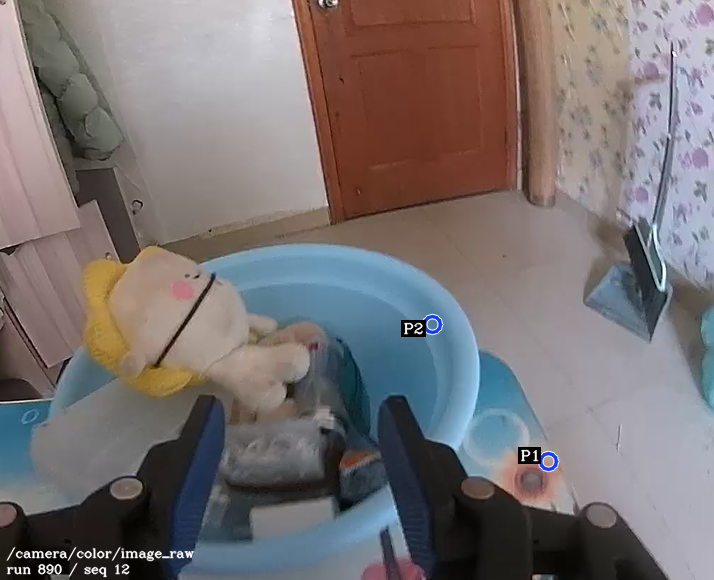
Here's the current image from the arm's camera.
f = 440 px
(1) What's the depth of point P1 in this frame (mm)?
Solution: 257
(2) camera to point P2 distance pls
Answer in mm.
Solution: 262
